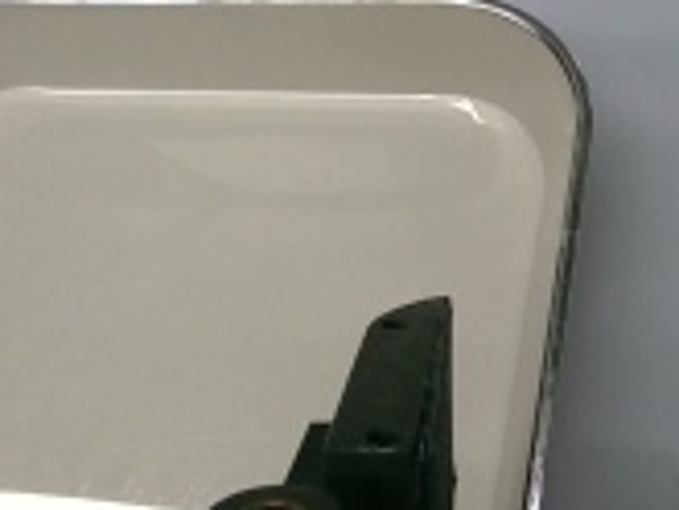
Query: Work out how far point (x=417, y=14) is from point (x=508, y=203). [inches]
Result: 1.5 in.
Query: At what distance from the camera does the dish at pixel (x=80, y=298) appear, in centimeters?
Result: 17.0 cm.
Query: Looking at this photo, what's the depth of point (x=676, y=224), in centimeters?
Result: 14.2 cm.
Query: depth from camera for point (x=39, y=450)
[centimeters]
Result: 15.5 cm.
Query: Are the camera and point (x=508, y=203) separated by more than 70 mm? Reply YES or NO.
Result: YES.
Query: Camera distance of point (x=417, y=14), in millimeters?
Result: 159 mm.
